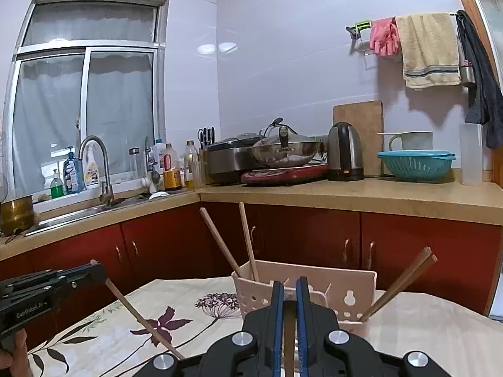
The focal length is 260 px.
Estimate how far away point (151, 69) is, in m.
1.386
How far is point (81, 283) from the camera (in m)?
0.159
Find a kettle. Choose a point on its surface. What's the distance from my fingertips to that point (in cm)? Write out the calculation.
Where the fingertips would meet: pixel (291, 295), depth ≈ 12.9 cm
Kettle: pixel (345, 148), depth ≈ 88.8 cm
Forward = object depth - fingertip depth = 88.8 - 12.9 = 75.9 cm
Right of the fingertips ≈ 20.4 cm
Down from the fingertips ≈ -31.7 cm
Distance = √(forward² + right² + down²) = √(75.9² + 20.4² + (-31.7)²) = 84.7 cm
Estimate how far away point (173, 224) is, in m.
0.961
